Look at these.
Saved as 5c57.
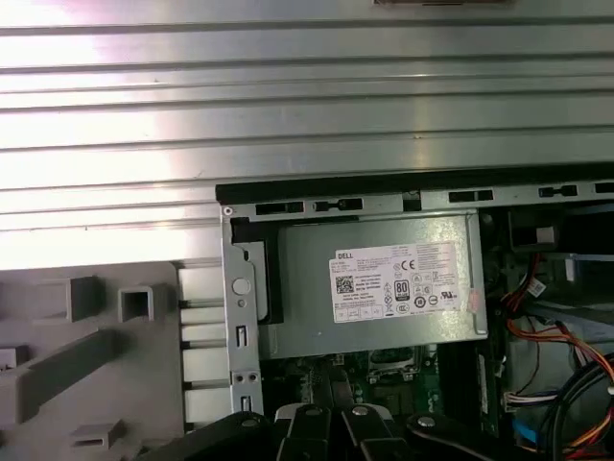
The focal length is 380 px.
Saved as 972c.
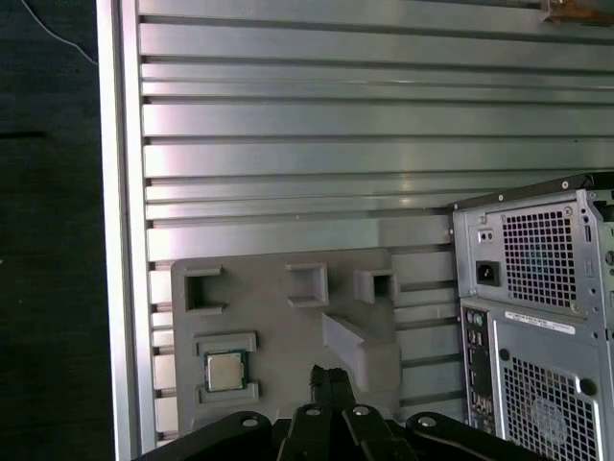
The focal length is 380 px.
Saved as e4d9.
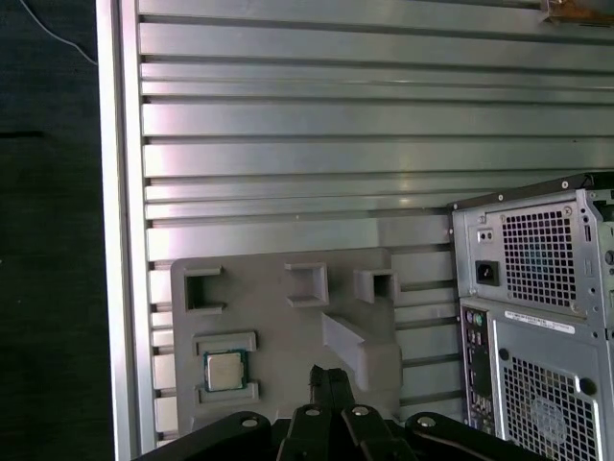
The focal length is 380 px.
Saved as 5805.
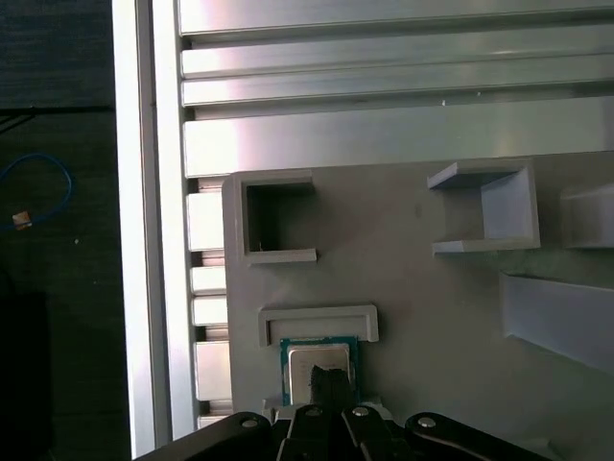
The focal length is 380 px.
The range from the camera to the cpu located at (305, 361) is 18cm.
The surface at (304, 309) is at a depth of 19cm.
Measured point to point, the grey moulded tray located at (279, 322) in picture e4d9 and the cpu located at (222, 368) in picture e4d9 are 7cm apart.
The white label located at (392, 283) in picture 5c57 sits 22cm from the camera.
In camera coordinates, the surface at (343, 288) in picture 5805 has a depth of 20cm.
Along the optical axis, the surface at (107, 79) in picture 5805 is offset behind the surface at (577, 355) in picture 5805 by 94cm.
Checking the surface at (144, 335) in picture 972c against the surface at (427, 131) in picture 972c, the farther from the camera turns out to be the surface at (427, 131) in picture 972c.
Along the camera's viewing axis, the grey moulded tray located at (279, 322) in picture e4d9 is 37cm out.
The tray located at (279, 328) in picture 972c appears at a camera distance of 37cm.
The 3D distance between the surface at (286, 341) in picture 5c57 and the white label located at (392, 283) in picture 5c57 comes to 7cm.
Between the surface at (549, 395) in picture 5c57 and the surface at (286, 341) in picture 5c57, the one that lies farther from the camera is the surface at (549, 395) in picture 5c57.
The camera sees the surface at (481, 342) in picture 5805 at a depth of 19cm.
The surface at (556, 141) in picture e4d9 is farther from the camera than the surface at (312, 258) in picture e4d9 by 6cm.
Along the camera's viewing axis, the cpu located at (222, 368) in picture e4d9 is 34cm out.
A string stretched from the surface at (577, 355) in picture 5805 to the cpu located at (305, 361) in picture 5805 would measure 11cm.
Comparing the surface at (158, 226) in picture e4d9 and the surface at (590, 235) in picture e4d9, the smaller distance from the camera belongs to the surface at (590, 235) in picture e4d9.
